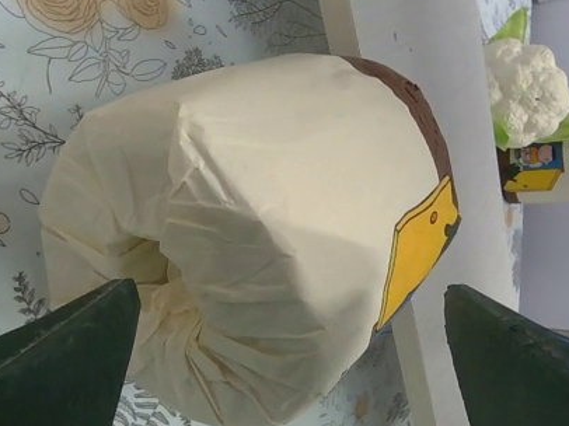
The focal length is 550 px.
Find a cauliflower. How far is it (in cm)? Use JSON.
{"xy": [531, 98], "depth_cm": 55.2}
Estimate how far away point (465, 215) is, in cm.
38.0
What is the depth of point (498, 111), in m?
0.560
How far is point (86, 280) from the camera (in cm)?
18.3
